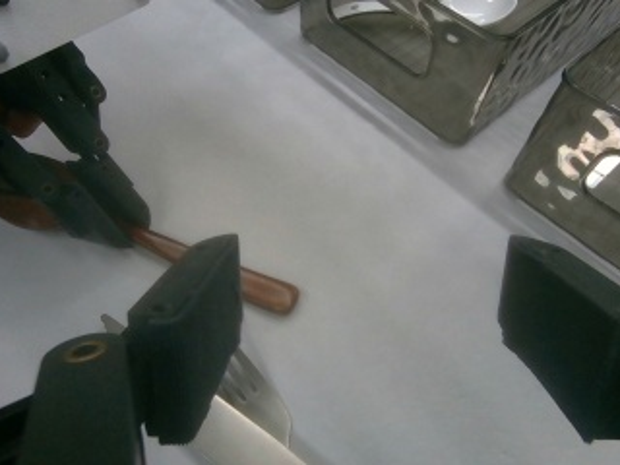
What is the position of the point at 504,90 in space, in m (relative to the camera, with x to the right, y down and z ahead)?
(0.114, -0.083, 0.239)

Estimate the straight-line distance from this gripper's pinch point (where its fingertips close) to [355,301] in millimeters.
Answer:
99

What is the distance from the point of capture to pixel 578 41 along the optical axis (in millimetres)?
278

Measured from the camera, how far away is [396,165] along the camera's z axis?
0.821 ft

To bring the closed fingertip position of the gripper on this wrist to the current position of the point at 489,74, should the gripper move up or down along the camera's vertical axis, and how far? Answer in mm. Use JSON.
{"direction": "up", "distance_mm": 89}

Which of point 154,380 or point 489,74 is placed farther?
point 489,74

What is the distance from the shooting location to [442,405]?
0.597 ft

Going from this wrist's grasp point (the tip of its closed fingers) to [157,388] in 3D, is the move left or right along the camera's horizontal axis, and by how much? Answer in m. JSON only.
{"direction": "left", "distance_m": 0.039}

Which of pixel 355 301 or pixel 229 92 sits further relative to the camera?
pixel 229 92

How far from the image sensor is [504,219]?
0.230 m

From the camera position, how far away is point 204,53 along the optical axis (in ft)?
0.988

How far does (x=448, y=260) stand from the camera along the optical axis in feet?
0.716

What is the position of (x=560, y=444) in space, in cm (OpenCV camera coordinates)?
(10.8, 9.1, 17.3)

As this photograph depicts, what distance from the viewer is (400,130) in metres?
0.264

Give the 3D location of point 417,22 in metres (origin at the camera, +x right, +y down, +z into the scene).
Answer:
(0.057, -0.110, 0.217)

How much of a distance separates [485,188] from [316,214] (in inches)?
3.95

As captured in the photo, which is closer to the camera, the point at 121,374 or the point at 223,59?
the point at 121,374

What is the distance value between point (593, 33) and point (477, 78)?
15.5 cm

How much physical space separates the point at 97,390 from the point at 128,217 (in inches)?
6.81

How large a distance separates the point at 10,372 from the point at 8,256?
61 mm

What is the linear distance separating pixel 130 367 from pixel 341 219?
0.574ft

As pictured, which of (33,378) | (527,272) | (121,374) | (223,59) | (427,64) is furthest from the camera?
(223,59)

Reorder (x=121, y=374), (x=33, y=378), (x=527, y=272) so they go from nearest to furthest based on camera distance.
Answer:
(x=121, y=374), (x=527, y=272), (x=33, y=378)

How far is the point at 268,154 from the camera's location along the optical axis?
0.836ft

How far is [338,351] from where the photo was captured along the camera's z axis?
0.195 m

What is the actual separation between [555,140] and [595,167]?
2.2cm

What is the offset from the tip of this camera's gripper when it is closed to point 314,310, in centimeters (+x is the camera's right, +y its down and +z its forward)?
(-1.2, 2.9, 9.3)
